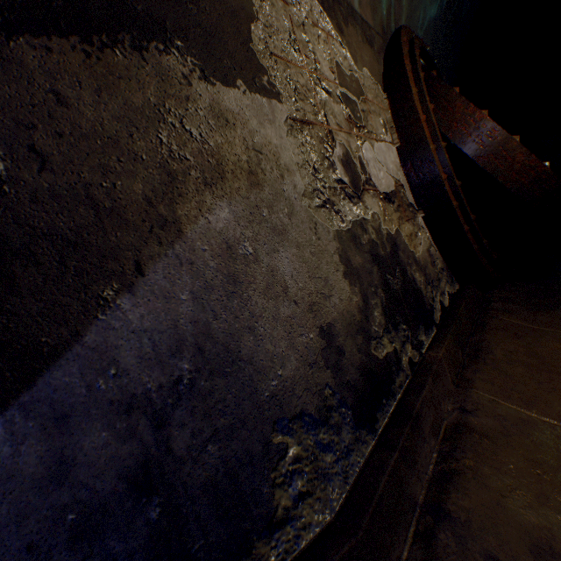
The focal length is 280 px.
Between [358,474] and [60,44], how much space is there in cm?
165

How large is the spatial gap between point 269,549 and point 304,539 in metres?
0.12

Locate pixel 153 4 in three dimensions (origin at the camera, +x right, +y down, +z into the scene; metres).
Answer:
(-0.40, -0.87, 0.88)

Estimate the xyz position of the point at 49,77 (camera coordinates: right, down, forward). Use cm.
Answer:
(-60, -52, 72)

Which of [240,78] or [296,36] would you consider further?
[296,36]

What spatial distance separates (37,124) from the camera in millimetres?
700

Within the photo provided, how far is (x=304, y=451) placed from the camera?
917 millimetres

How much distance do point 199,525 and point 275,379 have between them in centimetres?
42

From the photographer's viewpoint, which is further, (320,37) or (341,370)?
(320,37)

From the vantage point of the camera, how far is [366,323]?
1.39 m

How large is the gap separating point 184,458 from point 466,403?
1.54 m

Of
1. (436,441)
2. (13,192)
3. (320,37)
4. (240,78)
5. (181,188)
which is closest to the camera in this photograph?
(13,192)

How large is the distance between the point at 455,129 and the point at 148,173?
2.61m

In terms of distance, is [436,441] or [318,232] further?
[436,441]

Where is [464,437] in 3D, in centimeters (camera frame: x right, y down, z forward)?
(88, 76, 135)

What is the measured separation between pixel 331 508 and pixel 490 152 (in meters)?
2.73

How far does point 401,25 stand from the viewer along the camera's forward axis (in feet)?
9.18

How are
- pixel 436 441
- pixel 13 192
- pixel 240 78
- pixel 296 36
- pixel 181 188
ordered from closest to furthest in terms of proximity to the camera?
pixel 13 192 < pixel 181 188 < pixel 240 78 < pixel 436 441 < pixel 296 36

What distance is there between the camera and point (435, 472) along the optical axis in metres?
1.22

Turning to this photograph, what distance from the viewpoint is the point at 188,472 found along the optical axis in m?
0.76

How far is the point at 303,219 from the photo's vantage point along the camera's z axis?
1.22m

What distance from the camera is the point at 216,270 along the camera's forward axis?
0.86 metres

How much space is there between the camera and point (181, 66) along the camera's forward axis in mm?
917
